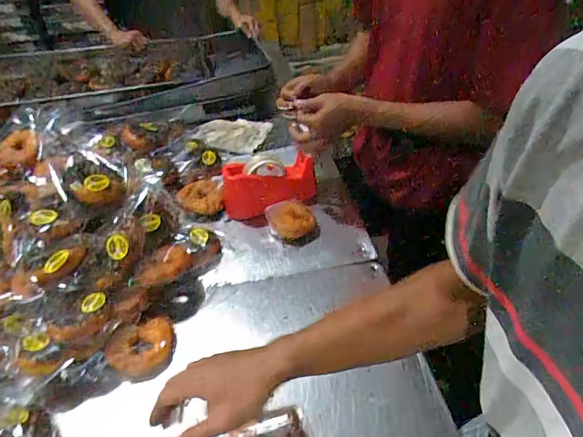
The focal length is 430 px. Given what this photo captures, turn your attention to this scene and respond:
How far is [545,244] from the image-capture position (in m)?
0.26

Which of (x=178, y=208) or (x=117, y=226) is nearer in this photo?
(x=117, y=226)

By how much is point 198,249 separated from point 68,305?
0.23m

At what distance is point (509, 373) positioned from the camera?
334 millimetres

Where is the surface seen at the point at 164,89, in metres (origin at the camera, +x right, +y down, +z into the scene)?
(-0.331, -0.335, 1.116)

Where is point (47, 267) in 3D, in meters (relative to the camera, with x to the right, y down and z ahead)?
(-0.373, 0.075, 0.656)

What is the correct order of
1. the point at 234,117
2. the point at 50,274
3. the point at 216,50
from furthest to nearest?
1. the point at 234,117
2. the point at 216,50
3. the point at 50,274

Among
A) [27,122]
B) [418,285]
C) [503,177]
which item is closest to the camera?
[503,177]

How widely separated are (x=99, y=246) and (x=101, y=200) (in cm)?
10.1

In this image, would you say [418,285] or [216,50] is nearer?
[418,285]

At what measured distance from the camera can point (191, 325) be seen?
729mm

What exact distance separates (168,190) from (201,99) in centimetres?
41.2

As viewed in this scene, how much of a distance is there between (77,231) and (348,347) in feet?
1.63

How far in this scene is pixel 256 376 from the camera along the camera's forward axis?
1.389 feet

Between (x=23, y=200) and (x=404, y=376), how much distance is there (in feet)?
2.50

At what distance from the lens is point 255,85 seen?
121.6 centimetres

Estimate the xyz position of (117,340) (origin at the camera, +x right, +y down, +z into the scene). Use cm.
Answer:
(-26.4, 18.5, 65.4)

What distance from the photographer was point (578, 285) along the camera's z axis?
0.794 feet

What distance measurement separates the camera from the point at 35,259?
69.8 cm

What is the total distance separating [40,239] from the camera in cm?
70.1

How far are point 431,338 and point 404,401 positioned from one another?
20.2cm

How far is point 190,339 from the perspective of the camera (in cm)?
70.7

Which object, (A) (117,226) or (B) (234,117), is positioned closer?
(A) (117,226)
